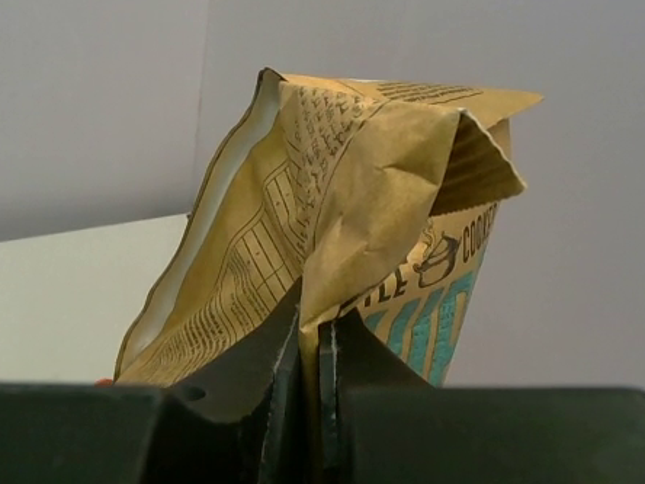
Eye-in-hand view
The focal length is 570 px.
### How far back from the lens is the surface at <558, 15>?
~0.372 metres

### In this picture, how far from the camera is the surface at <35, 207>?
~0.854 metres

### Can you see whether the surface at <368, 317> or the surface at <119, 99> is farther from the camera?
the surface at <119, 99>

